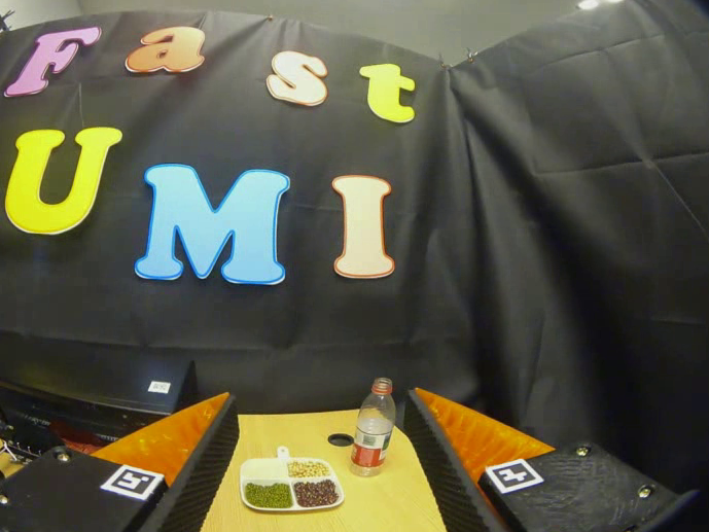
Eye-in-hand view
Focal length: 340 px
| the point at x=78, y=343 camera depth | 20 inches |
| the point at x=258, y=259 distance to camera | 27 inches |
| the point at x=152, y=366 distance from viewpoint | 16 inches |
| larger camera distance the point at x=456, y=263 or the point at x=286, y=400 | the point at x=456, y=263 |
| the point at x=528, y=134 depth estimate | 32 inches |
